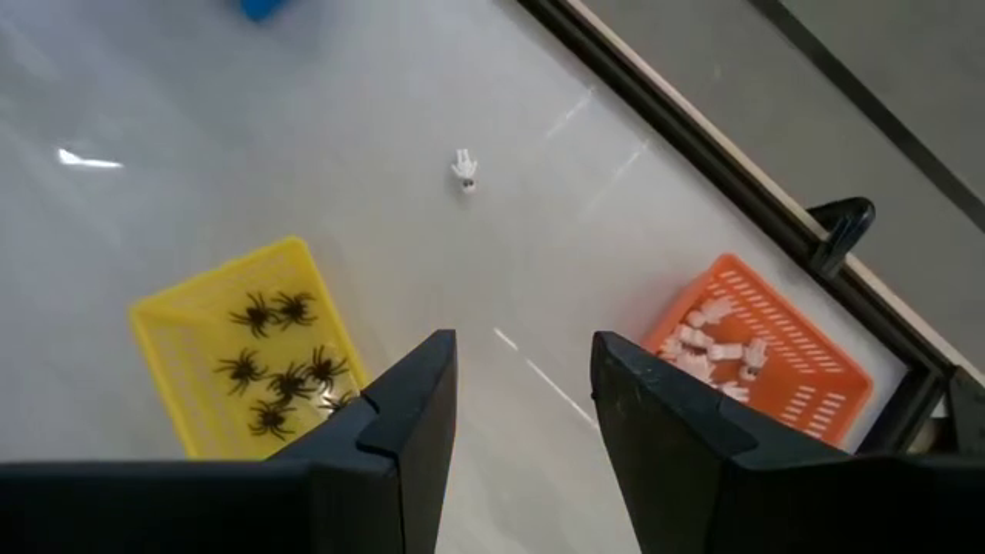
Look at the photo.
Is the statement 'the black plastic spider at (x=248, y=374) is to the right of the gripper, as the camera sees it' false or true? False
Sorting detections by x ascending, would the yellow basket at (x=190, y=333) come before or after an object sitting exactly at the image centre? Before
